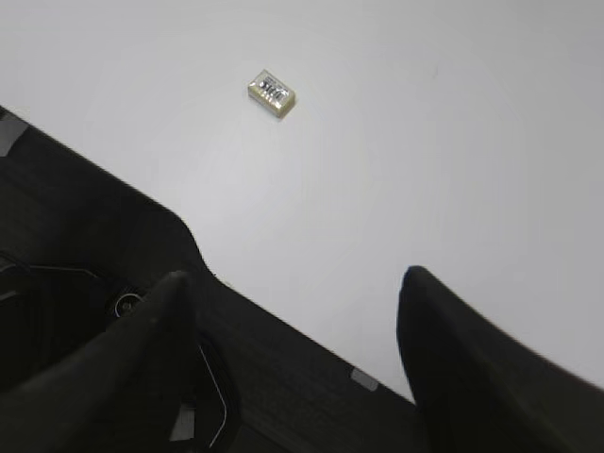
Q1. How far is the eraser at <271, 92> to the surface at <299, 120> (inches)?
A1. 1.2

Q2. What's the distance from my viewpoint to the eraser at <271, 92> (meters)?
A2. 0.351

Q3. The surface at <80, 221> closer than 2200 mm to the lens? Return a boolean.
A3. True

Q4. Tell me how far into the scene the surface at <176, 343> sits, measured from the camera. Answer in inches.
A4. 4.1

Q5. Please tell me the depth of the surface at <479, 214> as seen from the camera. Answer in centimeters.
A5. 34.6

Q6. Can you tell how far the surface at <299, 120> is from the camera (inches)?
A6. 14.1

